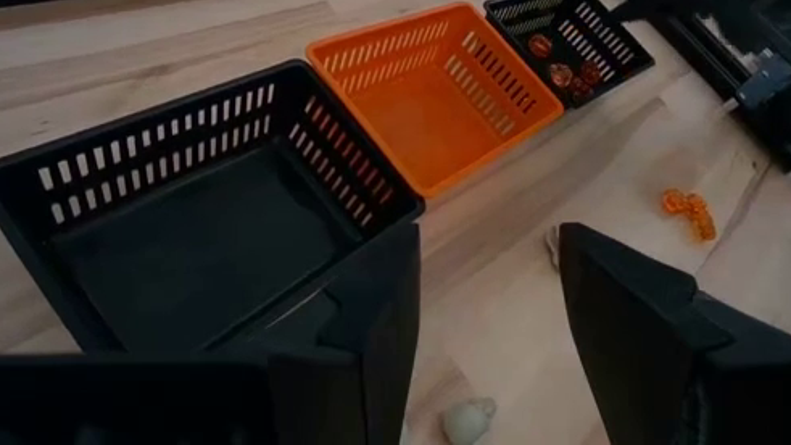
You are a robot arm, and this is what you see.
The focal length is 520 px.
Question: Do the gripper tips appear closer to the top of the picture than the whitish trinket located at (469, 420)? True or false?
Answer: true

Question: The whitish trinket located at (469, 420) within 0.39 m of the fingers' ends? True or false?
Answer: true

